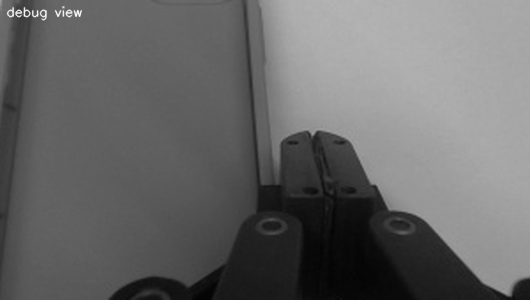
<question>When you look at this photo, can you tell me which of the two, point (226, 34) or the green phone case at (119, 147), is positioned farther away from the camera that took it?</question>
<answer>point (226, 34)</answer>
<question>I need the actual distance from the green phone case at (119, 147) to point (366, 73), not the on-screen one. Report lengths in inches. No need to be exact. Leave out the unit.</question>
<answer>3</answer>
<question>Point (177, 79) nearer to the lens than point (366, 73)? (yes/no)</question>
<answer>yes</answer>
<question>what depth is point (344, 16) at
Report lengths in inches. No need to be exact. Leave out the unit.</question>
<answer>5</answer>
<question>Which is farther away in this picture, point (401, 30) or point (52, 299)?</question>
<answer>point (401, 30)</answer>
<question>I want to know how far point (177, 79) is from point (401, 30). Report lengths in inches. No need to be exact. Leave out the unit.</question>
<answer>3</answer>
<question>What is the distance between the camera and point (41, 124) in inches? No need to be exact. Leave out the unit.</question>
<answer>4</answer>
